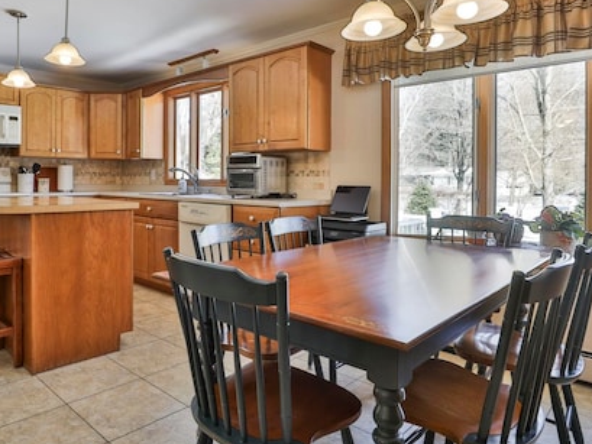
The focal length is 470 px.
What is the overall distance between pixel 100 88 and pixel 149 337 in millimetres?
3861

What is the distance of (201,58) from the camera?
14.5ft

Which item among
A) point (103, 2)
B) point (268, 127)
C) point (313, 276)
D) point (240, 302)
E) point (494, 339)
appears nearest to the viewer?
point (240, 302)

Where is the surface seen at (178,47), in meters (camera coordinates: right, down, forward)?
(-1.10, -1.65, 4.19)

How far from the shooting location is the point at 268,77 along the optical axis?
12.1 ft

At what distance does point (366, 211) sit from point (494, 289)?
6.84ft

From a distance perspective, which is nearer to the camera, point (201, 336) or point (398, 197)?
point (201, 336)

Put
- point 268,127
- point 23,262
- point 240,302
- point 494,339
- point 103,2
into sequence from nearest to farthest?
1. point 240,302
2. point 494,339
3. point 23,262
4. point 103,2
5. point 268,127

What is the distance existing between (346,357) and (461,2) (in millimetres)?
1251

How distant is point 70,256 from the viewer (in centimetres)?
248

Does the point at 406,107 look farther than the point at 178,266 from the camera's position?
Yes

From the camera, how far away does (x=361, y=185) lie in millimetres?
3581

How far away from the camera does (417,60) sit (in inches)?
121

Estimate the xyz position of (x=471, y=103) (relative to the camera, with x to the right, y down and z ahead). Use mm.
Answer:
(1134, -783, 3115)

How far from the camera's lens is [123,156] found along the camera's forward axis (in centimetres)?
527

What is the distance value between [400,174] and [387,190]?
154 mm

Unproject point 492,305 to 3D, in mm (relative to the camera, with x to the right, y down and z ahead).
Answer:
(582, 246, 1467)

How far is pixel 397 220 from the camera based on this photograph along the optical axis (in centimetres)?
349

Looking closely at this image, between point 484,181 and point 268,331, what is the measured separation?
7.38 ft

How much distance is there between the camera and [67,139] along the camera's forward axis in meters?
4.91

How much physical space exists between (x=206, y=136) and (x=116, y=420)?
3370 millimetres

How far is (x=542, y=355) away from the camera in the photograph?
4.08ft

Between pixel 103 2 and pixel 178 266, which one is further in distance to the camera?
pixel 103 2
